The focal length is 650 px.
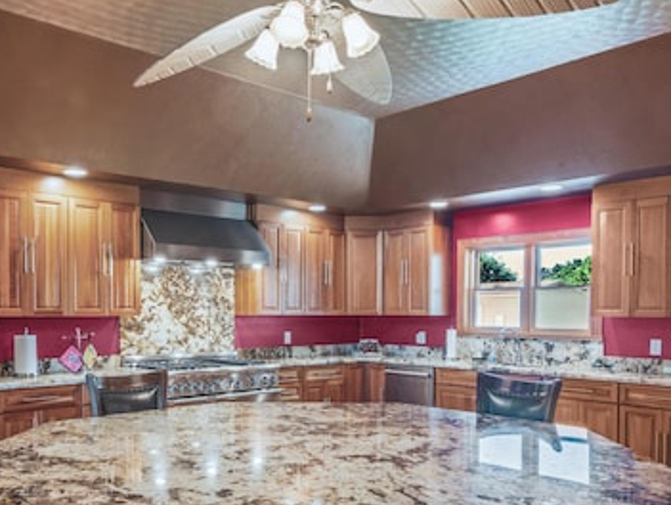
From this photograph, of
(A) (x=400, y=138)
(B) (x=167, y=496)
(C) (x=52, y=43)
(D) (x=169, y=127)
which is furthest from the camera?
(A) (x=400, y=138)

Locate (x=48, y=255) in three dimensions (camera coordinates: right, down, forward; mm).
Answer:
(-2163, 24, 4729)

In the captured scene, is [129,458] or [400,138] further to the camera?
[400,138]

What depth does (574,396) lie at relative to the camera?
525 centimetres

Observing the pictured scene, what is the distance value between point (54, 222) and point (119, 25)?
1.59 metres

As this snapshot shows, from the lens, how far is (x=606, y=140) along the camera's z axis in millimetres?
5032

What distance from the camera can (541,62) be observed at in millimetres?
4899

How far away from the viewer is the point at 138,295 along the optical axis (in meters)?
5.26

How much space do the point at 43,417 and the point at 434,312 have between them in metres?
3.92

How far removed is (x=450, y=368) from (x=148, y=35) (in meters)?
3.84

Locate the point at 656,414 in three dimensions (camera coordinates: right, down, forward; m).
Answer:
(2.34, 1.20, 4.83)

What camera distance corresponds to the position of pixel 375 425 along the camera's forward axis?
266 centimetres

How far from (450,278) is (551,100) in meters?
2.27

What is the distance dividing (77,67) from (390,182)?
3.16m

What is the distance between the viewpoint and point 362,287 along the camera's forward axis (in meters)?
6.99

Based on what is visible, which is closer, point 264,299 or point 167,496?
point 167,496

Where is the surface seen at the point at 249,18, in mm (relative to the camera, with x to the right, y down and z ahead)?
(-323, -846, 2459)

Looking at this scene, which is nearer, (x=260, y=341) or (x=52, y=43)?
(x=52, y=43)

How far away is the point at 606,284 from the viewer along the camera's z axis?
5.45 m

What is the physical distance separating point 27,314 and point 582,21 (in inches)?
164

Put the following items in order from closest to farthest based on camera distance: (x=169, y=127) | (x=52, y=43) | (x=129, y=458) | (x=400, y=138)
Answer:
(x=129, y=458) < (x=52, y=43) < (x=169, y=127) < (x=400, y=138)

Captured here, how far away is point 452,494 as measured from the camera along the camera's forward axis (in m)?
1.64

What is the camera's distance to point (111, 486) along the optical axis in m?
1.64
